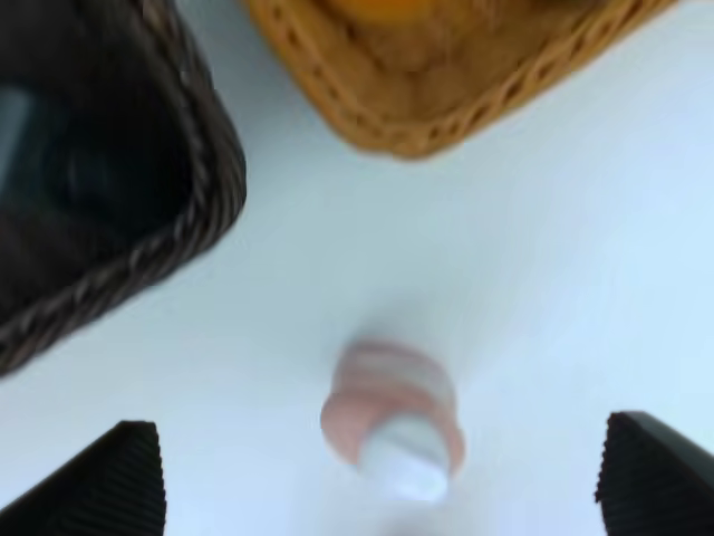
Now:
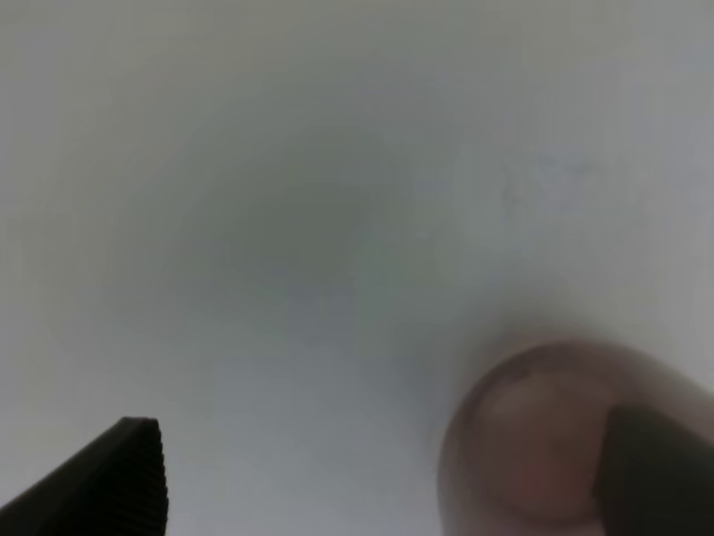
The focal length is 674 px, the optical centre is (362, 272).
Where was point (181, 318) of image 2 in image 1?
out of view
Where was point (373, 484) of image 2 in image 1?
out of view
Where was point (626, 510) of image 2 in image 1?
on the gripper
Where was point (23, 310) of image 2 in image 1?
out of view
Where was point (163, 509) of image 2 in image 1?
on the gripper
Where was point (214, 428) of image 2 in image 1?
out of view
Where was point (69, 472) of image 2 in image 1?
on the gripper
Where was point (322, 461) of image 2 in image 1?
out of view
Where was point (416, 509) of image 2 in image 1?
out of view
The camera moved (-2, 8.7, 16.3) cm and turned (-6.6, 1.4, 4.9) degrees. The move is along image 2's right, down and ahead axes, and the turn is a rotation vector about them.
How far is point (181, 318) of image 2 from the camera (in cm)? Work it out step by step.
Same point in image 1: out of view, so can't triangulate
Estimated depth ≈ 15.3 cm
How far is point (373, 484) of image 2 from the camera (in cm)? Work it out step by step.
Same point in image 1: out of view, so can't triangulate
Estimated depth ≈ 16.0 cm
